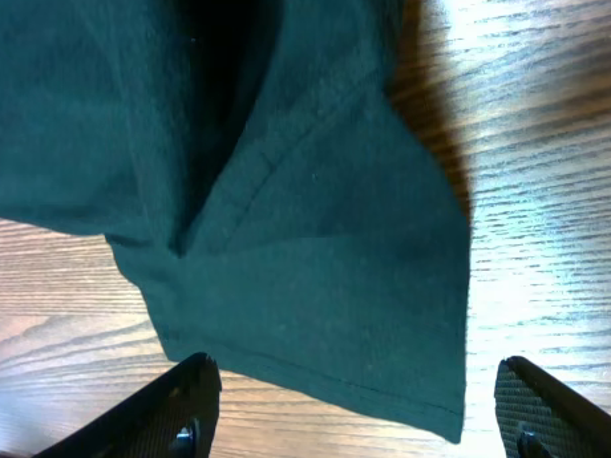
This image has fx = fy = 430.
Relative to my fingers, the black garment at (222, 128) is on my left.
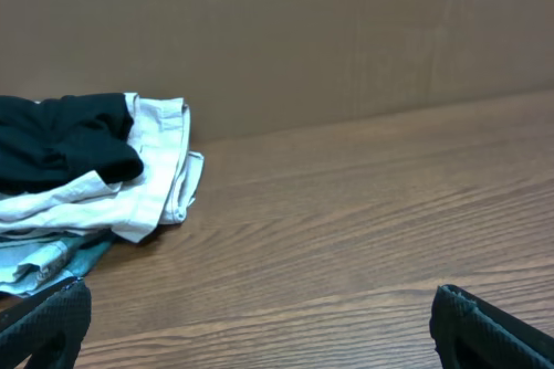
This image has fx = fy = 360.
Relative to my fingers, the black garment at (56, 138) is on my left.
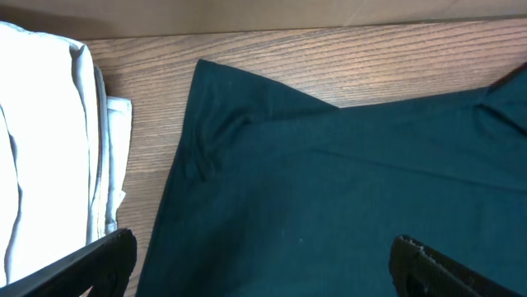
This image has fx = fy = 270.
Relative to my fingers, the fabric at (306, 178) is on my right.
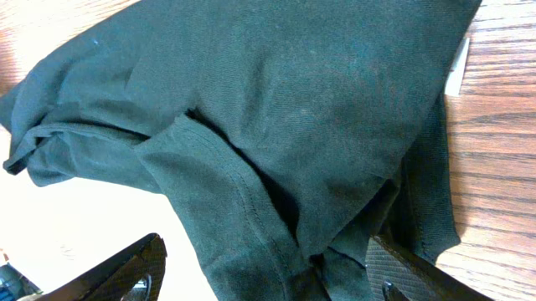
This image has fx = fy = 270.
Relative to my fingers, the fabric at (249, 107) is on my left.
